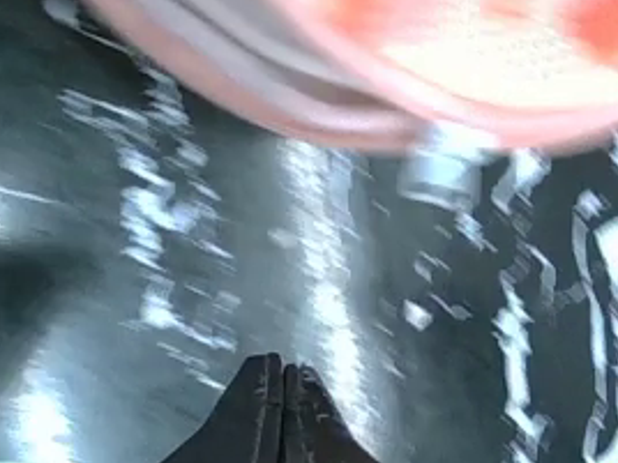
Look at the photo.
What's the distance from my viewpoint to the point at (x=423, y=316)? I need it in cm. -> 25.2
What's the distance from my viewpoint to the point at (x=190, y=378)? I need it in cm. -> 21.8
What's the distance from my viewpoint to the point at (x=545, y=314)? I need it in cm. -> 27.6
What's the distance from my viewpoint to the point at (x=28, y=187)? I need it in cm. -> 19.5
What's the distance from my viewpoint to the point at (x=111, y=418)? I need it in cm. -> 20.9
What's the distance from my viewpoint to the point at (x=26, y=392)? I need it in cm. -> 19.9
